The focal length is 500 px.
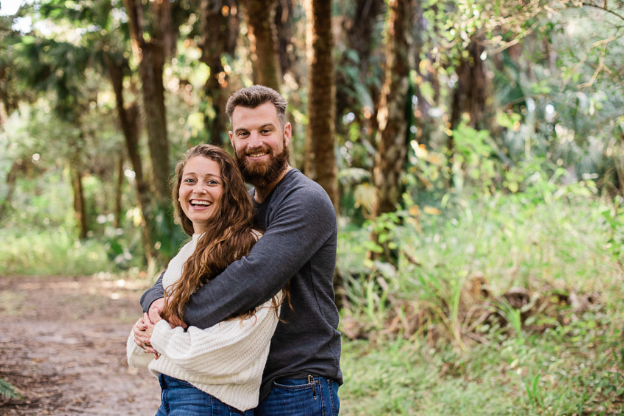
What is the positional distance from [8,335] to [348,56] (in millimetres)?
7651

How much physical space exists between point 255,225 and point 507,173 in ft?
15.2

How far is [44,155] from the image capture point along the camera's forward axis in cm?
1694

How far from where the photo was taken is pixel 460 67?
386 inches

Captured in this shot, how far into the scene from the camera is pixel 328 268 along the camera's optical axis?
2211 mm

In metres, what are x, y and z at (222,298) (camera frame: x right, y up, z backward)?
(-0.35, -0.35, -1.95)

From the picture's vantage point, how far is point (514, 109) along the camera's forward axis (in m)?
12.6

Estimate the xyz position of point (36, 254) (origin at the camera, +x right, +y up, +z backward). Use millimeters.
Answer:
(-8103, -1364, -14789)

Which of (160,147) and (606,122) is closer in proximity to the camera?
(606,122)

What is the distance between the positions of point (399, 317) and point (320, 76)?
2836 millimetres

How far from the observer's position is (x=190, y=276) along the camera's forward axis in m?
2.08

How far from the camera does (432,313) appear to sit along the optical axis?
18.1 ft

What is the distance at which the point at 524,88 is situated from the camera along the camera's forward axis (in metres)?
13.0

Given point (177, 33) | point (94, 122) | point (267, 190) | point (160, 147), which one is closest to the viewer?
point (267, 190)

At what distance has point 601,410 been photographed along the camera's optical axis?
3.61 m

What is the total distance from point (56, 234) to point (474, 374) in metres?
16.5

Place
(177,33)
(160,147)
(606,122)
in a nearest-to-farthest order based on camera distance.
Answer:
(606,122) < (160,147) < (177,33)

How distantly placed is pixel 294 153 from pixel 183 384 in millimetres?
5881

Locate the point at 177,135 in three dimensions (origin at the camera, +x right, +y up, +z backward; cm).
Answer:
(-456, 245, -1695)

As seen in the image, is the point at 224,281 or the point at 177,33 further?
the point at 177,33

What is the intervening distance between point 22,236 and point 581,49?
1797cm

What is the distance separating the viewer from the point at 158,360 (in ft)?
6.76

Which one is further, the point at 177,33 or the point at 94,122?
the point at 94,122
